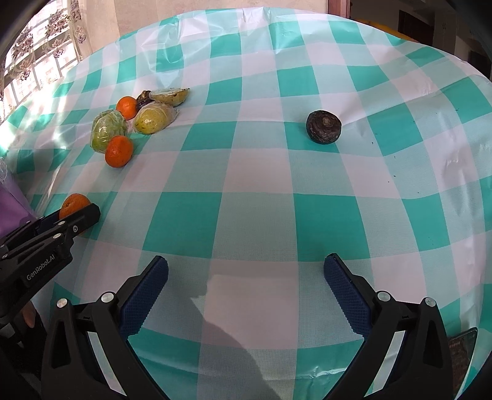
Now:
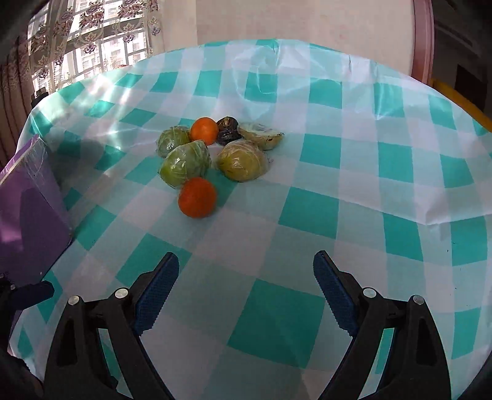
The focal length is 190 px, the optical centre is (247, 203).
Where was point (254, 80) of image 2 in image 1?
[162, 55]
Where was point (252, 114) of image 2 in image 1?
[165, 83]
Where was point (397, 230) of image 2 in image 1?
[302, 132]
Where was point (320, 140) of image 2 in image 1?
[223, 84]
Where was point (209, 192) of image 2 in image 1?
[123, 143]
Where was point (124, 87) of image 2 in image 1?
[60, 97]
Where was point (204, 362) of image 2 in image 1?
[128, 271]
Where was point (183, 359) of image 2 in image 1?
[114, 274]
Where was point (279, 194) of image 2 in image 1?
[184, 131]
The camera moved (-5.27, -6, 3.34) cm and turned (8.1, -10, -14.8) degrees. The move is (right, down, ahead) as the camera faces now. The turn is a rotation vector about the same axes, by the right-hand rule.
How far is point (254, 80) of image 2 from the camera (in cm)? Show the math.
In image 1: (162, 55)
Lens distortion: too large to triangulate
Depth ≈ 27.9 cm
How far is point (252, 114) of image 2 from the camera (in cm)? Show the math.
In image 1: (165, 83)
Lens distortion: too large to triangulate
Depth ≈ 29.9 cm
